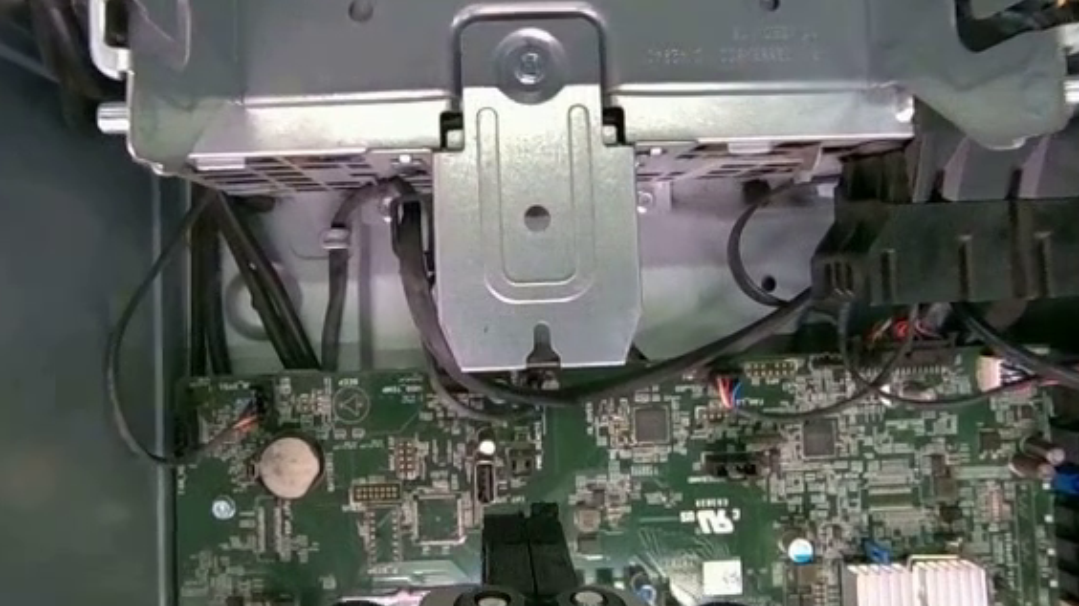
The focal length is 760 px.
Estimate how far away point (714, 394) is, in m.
0.261
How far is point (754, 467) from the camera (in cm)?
25.5
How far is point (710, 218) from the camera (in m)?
0.278
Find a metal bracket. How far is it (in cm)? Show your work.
Location: (536, 178)
Opposite edges: (527, 10), (541, 346)
Apparent span = sqrt((541 - 527)**2 + (346 - 10)**2) = 336 px
Physical span ~ 8.1 cm
Distance = focal length * physical span / apparent span = 760 * 8.1 / 336 = 18.3 cm
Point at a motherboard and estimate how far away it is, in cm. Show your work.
Location: (358, 492)
Opposite edges: (176, 504), (1050, 520)
Apparent span = sqrt((1050 - 176)**2 + (520 - 504)**2) = 874 px
Physical span ~ 30.1 cm
Distance = focal length * physical span / apparent span = 760 * 30.1 / 874 = 26.2 cm
